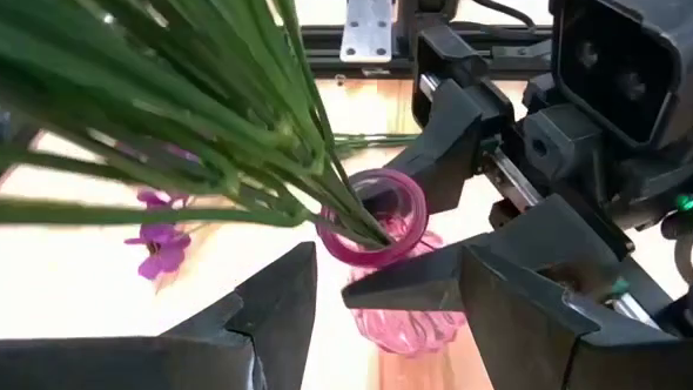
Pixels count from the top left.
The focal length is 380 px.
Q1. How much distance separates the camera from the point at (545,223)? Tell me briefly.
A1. Depth: 4.6 inches.

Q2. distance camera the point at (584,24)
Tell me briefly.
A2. 4.4 inches from the camera.

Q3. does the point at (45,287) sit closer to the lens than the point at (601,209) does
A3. No.

